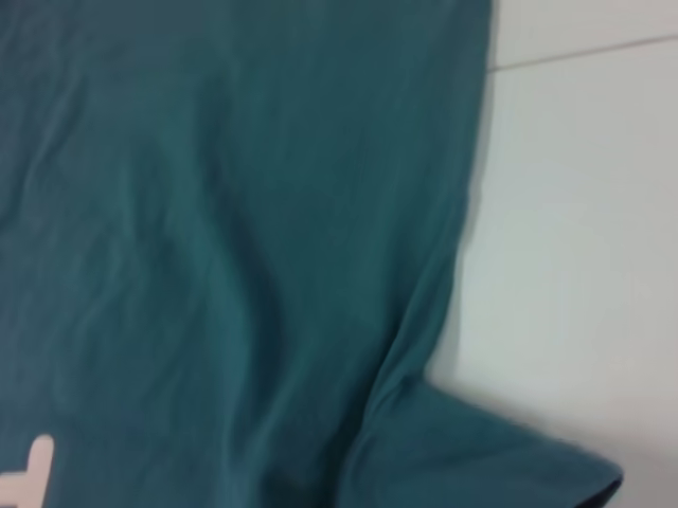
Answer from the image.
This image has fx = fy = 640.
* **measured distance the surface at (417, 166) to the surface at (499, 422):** 122 millimetres
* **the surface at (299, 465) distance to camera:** 235 millimetres
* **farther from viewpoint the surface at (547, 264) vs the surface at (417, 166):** The surface at (417, 166)
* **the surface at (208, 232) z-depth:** 310 millimetres
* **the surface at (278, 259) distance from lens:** 289 millimetres
